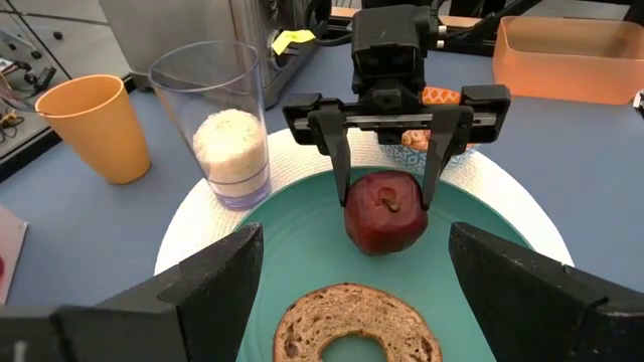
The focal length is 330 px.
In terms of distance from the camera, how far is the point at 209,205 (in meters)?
0.352

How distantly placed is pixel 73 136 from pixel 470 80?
21.27 inches

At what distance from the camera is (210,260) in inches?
3.02

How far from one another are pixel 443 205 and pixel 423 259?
57 mm

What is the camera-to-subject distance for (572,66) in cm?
43.6

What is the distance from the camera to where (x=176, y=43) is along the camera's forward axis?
44.5 cm

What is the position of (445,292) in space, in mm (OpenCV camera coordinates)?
(98, 87, 264)

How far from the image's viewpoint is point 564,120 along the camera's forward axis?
0.441 m

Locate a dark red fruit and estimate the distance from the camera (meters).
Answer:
(384,212), 0.237 meters

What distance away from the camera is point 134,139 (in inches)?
14.23

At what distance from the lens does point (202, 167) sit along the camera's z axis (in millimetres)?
305

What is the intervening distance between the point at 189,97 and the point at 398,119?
168 mm

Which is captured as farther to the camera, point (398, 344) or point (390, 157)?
point (390, 157)

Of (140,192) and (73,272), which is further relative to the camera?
(140,192)

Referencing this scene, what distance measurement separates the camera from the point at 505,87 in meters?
0.244

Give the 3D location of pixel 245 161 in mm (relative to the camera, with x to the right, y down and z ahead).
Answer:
(-73, -22, 300)

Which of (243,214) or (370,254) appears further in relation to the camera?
(243,214)

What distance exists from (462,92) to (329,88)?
29.8cm
